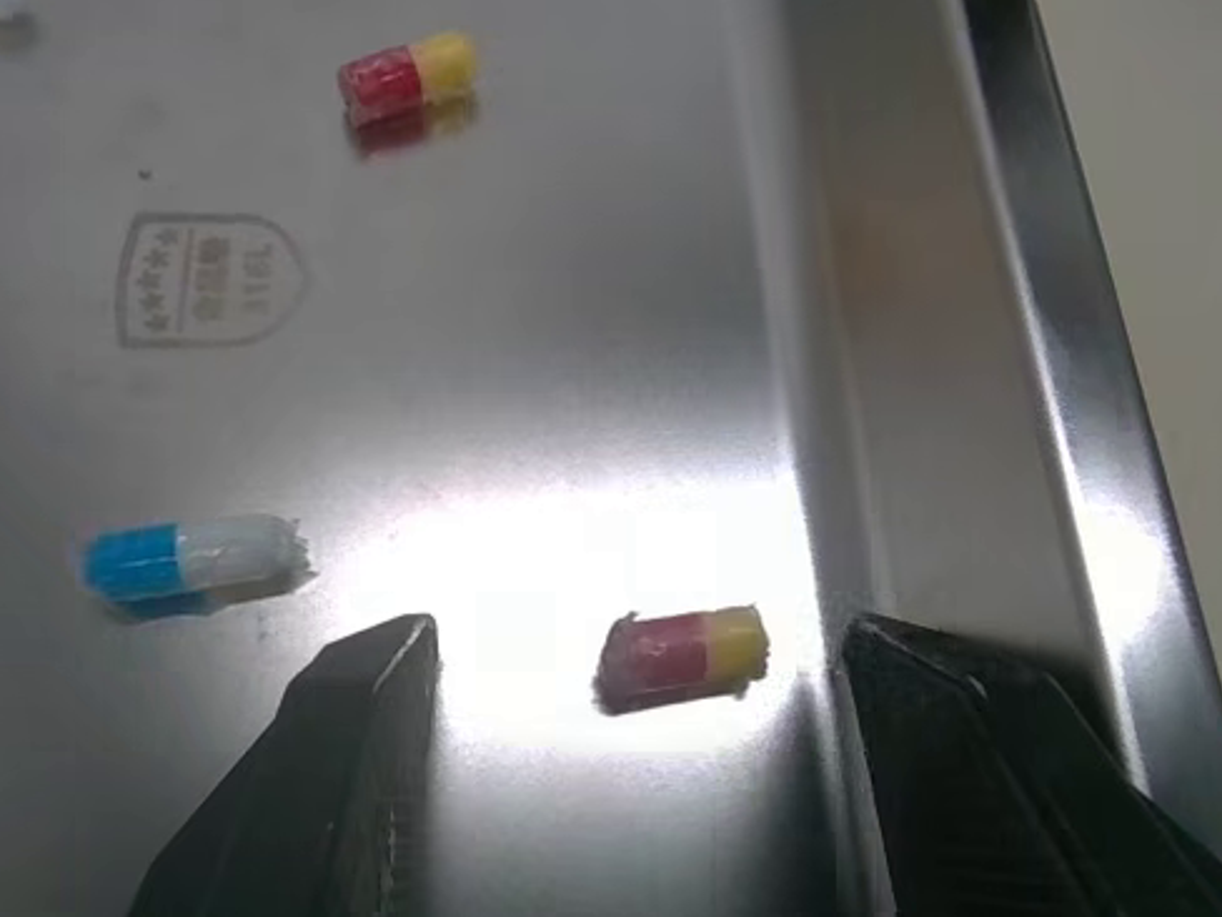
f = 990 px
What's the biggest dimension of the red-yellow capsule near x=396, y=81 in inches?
0.7
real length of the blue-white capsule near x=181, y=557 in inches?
0.9
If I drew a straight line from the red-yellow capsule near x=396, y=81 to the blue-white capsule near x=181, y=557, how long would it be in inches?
2.6
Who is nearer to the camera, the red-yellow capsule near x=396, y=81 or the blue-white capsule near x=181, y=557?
blue-white capsule
